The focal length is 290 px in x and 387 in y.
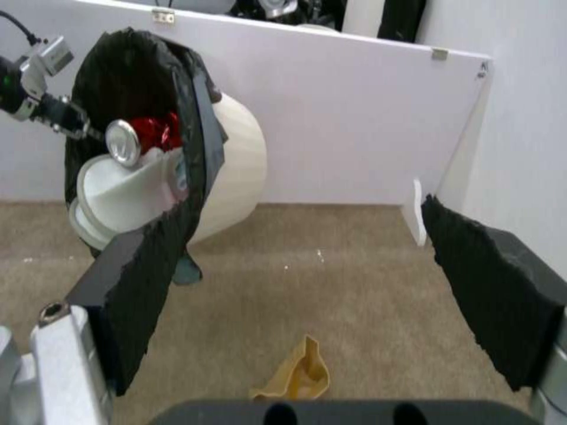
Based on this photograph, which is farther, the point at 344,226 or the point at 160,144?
the point at 344,226

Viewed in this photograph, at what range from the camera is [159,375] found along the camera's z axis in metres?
0.590

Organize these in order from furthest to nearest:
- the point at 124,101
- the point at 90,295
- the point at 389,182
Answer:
the point at 389,182, the point at 124,101, the point at 90,295

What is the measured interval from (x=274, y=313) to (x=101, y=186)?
1.438 feet

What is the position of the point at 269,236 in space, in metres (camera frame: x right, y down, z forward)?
(-0.046, 0.050, 0.860)

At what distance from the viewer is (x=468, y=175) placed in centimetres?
86.4

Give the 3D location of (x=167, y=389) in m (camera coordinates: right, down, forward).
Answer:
(-0.234, 0.264, 0.575)

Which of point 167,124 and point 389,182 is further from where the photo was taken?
point 389,182

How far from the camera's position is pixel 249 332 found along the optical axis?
675 millimetres

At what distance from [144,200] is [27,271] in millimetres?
462

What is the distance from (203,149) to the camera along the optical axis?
14.80 inches

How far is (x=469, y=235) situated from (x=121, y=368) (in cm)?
10.9

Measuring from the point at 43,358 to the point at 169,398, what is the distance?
58.9 centimetres

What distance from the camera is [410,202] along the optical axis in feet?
3.201

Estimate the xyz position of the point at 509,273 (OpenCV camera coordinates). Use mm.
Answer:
(62, 12, 80)

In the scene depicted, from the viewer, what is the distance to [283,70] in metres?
0.720

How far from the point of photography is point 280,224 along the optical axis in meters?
0.896

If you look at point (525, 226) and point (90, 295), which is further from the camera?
point (525, 226)

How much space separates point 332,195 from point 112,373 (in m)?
0.886

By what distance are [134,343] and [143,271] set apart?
16 millimetres

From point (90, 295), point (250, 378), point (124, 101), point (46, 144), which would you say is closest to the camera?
point (90, 295)

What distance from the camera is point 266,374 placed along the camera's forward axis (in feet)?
2.047

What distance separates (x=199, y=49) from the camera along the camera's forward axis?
2.188ft
